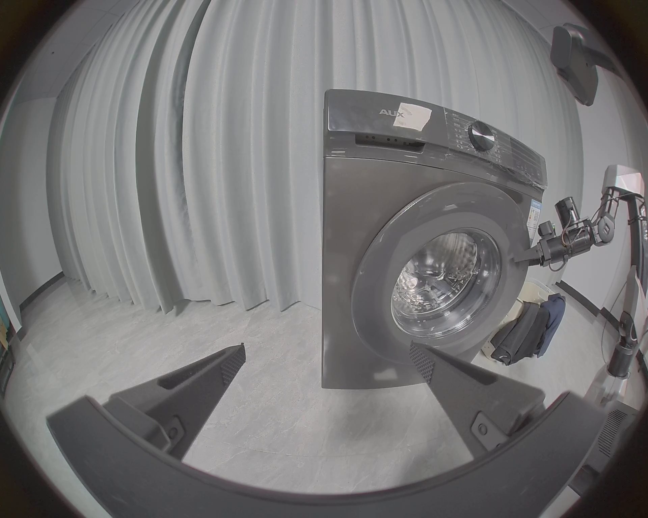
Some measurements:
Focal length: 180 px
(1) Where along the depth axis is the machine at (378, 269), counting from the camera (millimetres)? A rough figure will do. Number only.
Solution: 311
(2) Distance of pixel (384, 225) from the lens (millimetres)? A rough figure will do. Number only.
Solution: 306
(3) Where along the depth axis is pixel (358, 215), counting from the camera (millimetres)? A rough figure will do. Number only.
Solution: 301
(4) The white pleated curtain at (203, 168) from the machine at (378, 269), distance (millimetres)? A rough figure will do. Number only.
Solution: 917
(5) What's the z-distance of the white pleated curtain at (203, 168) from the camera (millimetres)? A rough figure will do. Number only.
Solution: 703
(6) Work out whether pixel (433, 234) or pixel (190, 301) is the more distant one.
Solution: pixel (190, 301)
